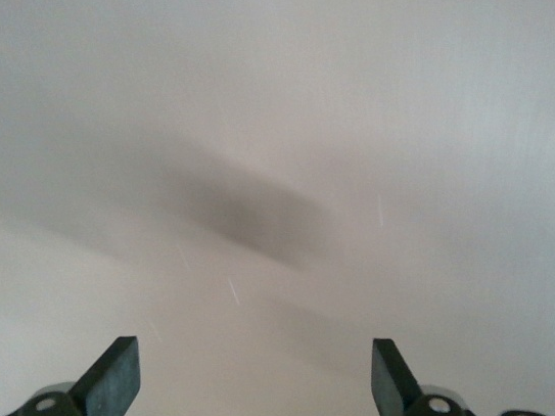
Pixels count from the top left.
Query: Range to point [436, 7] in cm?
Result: 17.0 centimeters
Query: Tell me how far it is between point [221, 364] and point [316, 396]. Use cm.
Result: 6.4 centimeters
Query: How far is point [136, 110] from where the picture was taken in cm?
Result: 19.5 centimeters
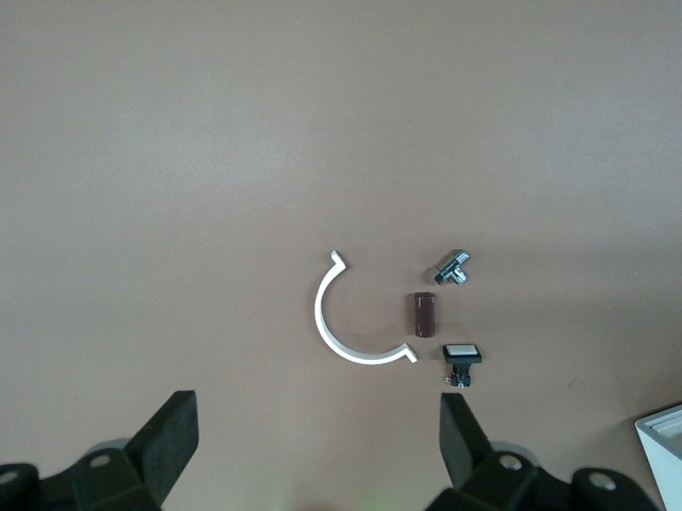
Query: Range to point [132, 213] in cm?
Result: 61.2 centimeters
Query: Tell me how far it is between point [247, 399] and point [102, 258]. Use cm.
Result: 31.1 centimeters
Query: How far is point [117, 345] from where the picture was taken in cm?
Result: 64.6 centimeters
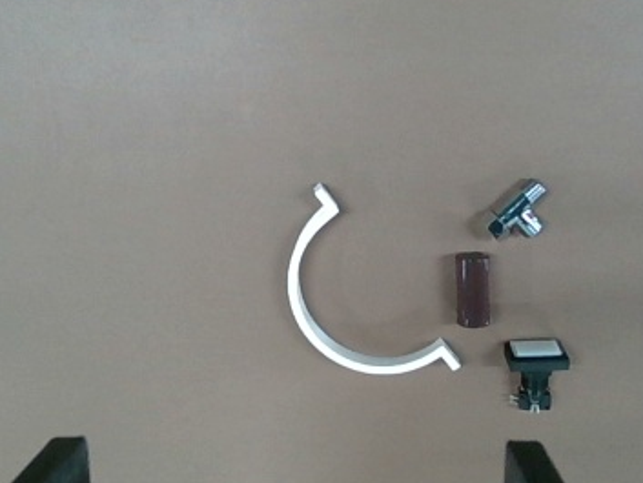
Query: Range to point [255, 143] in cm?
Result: 61.4 centimeters
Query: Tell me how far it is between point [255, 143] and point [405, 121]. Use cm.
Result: 13.0 centimeters
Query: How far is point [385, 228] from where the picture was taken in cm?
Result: 62.0 centimeters
